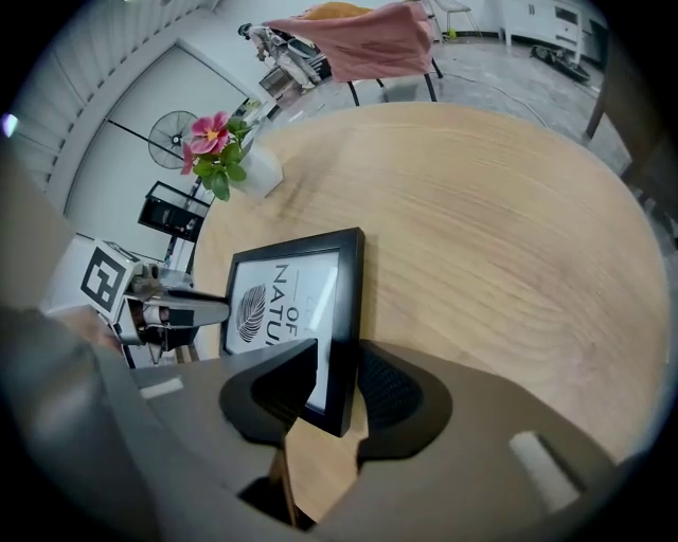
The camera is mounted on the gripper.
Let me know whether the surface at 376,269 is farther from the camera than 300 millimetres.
no
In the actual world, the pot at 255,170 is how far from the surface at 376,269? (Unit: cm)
22.5 centimetres
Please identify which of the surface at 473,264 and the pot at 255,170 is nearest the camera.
the surface at 473,264
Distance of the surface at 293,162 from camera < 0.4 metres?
yes
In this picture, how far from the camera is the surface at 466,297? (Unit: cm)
8.0 centimetres
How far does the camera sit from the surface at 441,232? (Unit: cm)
9.7 centimetres
